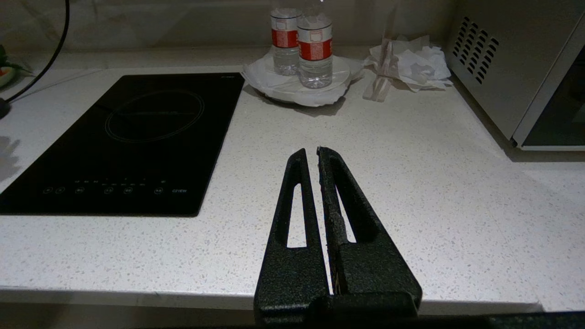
dist the spot at (34, 132) to the spot at (397, 154)? In inches, please. -> 27.3 inches
Find the distance between the spot at (375, 144) and the camera. In inches, please. -> It's roughly 20.0 inches from the lens.
Which is closer: the spot at (37, 121), the spot at (397, 154)? -> Should be the spot at (397, 154).
